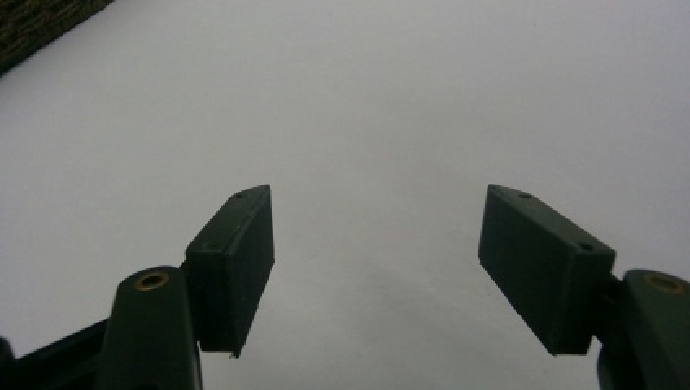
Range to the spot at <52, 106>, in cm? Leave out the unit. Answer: 26.2
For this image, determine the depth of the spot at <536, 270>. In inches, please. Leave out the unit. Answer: 3.0
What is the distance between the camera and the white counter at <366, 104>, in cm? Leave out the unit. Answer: 21.1
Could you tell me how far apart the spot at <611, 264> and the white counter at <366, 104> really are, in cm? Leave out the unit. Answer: 16.4
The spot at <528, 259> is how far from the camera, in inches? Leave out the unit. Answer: 3.2
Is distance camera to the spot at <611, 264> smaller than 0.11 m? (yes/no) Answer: Yes.
